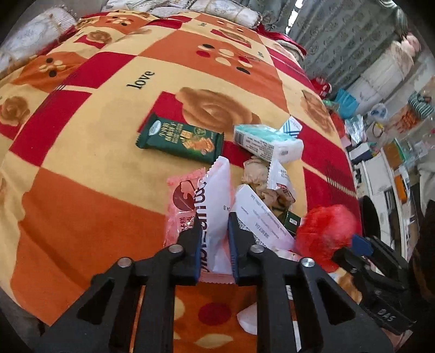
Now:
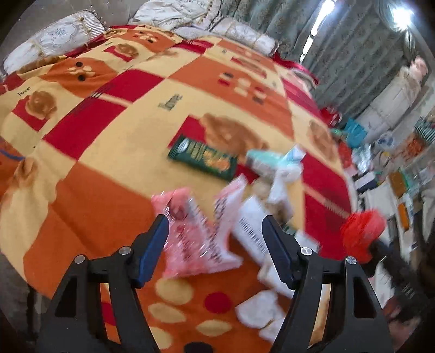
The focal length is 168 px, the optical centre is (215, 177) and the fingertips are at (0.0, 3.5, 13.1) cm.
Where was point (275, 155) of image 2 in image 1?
[268, 129]
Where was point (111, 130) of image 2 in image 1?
[73, 123]
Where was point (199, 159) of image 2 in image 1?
[176, 141]
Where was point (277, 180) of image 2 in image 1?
[275, 159]
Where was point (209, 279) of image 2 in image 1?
[201, 289]
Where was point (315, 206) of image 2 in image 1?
[319, 185]
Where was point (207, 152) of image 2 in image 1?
[185, 132]
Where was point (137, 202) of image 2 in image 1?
[106, 205]
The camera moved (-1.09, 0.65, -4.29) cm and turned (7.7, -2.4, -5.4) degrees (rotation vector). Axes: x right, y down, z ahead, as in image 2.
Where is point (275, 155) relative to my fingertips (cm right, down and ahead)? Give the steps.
Same point in image 1: (268, 129)
Lens distortion: small
With the camera's turn undone = (268, 129) rotated by (-7.7, 2.4, 5.4) degrees = (278, 158)
Disparity in x = 278 − 275 = 3 px, too small to triangulate
Depth ≈ 24.1 cm
Right of the camera ≈ 9.1 cm
Down from the camera ≈ -3.3 cm
From the fingertips = (right, down, depth) − fingertips = (9.1, -3.3, 24.1) − (0.0, 3.5, 13.1) = (9.1, -6.8, 11.0) cm
Is that point where the fingertips would close? no
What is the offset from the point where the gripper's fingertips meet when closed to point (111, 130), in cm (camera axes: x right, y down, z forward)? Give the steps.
Same point in image 1: (73, 123)
Lens distortion: too large to triangulate
Depth ≈ 20.3 cm
Right of the camera ≈ -15.1 cm
Down from the camera ≈ -6.9 cm
From the fingertips = (right, down, depth) − fingertips = (-15.1, -6.9, 20.3) − (0.0, 3.5, 13.1) = (-15.1, -10.4, 7.2) cm
Is that point where the fingertips would close? no
